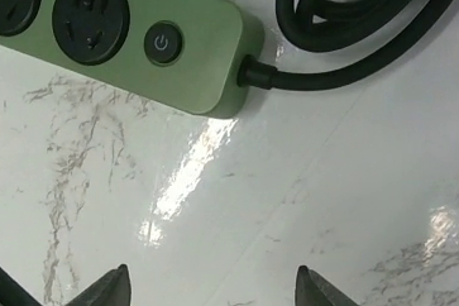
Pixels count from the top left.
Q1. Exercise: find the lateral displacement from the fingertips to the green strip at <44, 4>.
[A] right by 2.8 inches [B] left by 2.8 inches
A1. B

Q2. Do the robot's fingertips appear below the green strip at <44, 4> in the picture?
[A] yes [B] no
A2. A

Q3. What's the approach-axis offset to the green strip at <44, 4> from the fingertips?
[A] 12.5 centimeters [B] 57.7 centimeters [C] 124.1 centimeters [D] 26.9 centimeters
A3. A

